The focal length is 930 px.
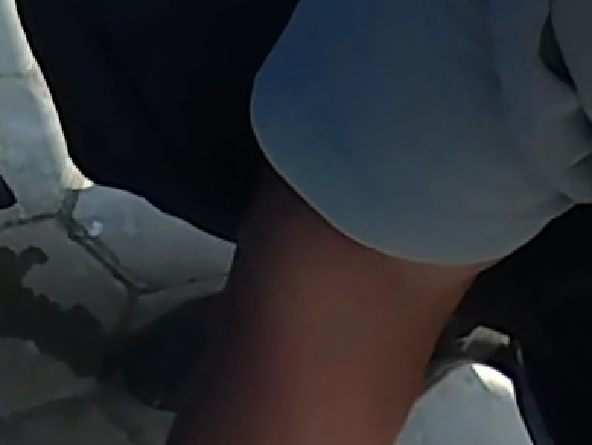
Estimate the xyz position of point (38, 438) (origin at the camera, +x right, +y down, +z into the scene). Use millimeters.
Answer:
(-229, 194, 819)

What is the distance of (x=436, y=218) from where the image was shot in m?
0.354

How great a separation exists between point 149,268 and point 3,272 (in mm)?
147

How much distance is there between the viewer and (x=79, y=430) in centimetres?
82.9

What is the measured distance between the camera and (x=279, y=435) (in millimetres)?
440

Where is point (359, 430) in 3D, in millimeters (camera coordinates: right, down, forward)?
(28, 95, 447)

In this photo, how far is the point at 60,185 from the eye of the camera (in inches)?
37.98

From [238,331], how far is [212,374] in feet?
0.079

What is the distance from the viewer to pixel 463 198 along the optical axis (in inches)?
13.63

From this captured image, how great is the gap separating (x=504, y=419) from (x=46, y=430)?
1.360 ft

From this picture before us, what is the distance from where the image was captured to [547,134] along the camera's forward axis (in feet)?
0.978

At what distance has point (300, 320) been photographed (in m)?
0.435

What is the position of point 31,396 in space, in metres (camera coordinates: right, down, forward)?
(-0.242, 0.162, 0.839)

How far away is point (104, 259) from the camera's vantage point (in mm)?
935

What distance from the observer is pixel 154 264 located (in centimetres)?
93.6
